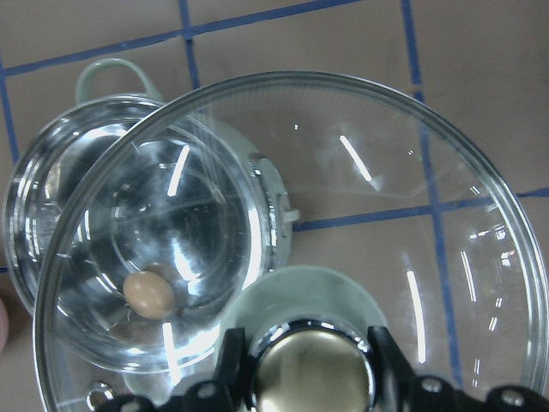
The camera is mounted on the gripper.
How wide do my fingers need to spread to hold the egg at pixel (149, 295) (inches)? Roughly 1.6 inches
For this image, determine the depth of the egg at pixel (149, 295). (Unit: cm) Roughly 35.8 centimetres
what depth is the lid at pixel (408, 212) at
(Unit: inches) Roughly 17.1 inches
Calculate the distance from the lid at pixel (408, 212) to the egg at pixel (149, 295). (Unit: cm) Roughly 28.0 centimetres
